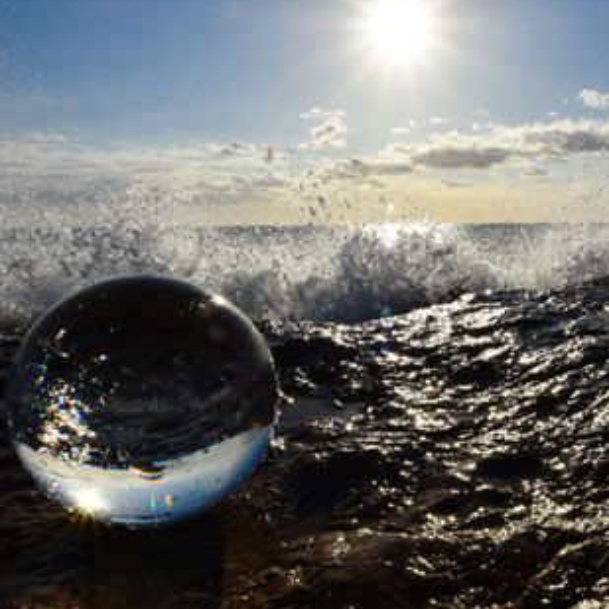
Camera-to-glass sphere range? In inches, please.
7.7 in

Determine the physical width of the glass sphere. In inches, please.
3.1 in

